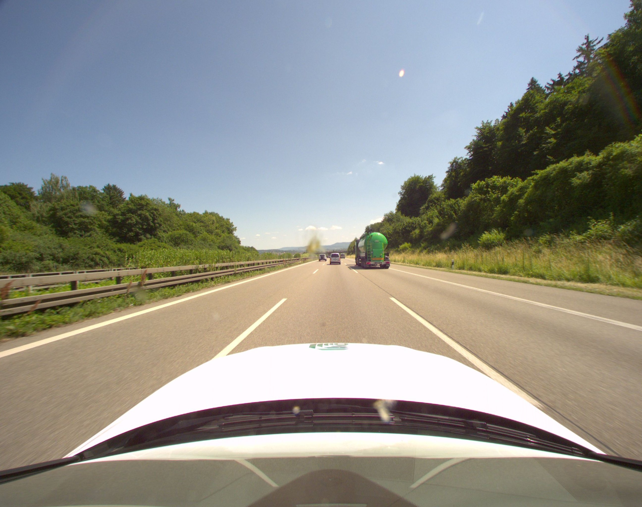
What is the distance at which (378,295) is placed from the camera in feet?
29.0

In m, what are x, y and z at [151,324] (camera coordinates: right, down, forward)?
(-4.01, 1.64, 5.55)

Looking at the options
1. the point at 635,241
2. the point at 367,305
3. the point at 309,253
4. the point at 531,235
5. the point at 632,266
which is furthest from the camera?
the point at 309,253

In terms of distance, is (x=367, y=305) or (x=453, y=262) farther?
(x=453, y=262)

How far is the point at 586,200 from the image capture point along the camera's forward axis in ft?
55.2

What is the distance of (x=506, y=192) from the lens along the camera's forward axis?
24769mm

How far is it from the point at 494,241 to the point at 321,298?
20320 millimetres

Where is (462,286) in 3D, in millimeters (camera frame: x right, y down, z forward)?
(6002, 1500, 10564)

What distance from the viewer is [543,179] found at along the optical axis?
19363 mm

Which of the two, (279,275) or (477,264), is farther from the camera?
(477,264)

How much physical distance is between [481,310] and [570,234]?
48.2 ft

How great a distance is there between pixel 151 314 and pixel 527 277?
1732 centimetres

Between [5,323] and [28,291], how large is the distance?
3382 mm

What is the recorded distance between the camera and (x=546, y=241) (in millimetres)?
16007

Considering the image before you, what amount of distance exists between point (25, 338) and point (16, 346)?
0.52m

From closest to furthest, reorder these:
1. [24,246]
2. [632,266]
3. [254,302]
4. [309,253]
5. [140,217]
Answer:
[254,302], [632,266], [24,246], [140,217], [309,253]

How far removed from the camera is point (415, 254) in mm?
38732

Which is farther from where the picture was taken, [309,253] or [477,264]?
[309,253]

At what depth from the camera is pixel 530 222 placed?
877 inches

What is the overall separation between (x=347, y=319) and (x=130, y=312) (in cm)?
608

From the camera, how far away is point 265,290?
34.5 feet

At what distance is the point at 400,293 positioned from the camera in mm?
8970

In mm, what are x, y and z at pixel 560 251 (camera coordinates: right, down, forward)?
(14139, -20, 14435)
